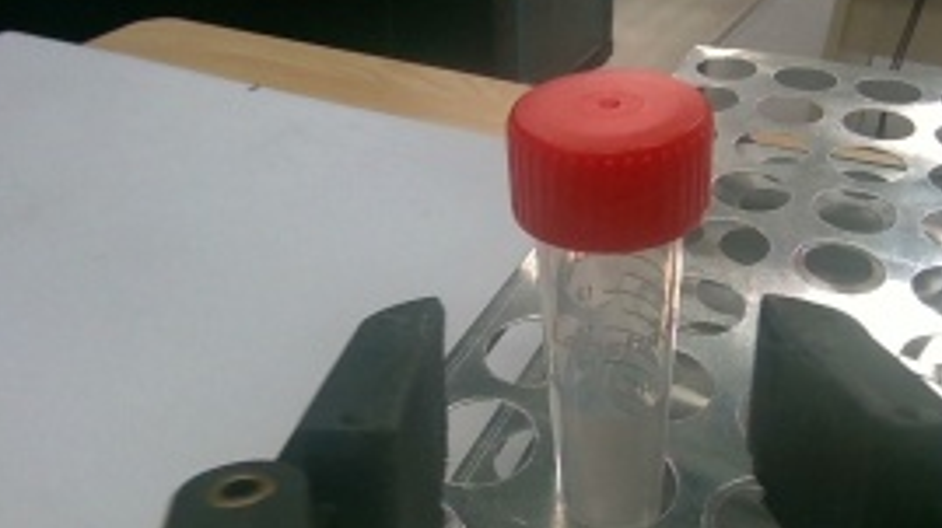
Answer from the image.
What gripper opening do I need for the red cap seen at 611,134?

About 1.7 cm.

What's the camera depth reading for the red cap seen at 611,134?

6.3 cm from the camera.

